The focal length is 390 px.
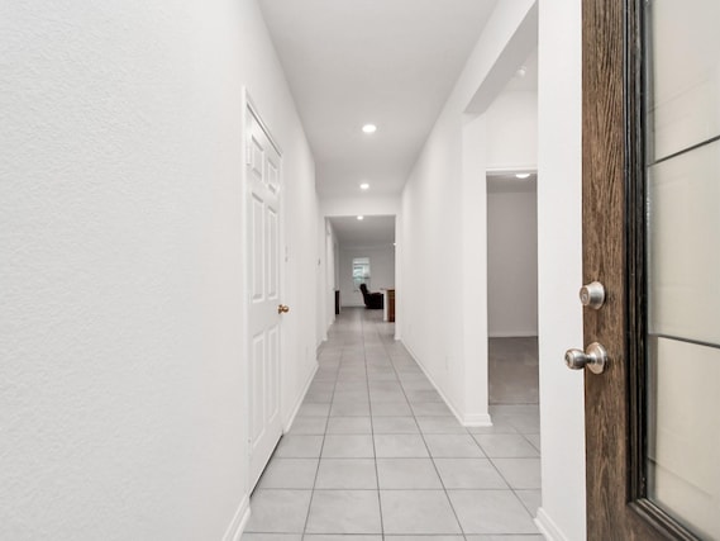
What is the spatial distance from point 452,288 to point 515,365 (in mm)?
2221

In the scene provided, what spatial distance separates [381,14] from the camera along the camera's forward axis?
2.29 metres

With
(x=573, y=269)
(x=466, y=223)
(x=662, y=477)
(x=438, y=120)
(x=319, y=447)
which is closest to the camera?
(x=662, y=477)

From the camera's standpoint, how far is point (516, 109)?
343cm

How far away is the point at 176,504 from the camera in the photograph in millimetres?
1093

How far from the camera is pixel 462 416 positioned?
299 centimetres

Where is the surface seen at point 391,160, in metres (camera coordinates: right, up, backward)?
(0.42, 1.48, -5.18)

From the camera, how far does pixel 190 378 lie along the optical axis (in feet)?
3.98

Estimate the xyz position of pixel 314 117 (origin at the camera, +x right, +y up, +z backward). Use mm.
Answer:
(-446, 1486, -3718)

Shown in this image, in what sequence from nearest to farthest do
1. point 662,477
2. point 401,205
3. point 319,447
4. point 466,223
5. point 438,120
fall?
point 662,477, point 319,447, point 466,223, point 438,120, point 401,205

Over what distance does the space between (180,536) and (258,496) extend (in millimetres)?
925

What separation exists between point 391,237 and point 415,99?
390 inches

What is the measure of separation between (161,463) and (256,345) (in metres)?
1.05

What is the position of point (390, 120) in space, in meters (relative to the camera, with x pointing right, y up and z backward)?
(0.30, 1.51, -3.89)

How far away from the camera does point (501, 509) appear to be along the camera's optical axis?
1883 mm

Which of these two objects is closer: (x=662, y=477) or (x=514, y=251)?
(x=662, y=477)

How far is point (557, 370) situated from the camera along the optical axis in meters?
1.61

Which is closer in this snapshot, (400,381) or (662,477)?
(662,477)

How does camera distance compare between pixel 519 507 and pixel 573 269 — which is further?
pixel 519 507

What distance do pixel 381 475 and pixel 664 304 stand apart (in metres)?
1.87

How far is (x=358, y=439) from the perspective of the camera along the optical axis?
268cm

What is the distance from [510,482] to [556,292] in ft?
3.90

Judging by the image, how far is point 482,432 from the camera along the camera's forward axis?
2.82 meters
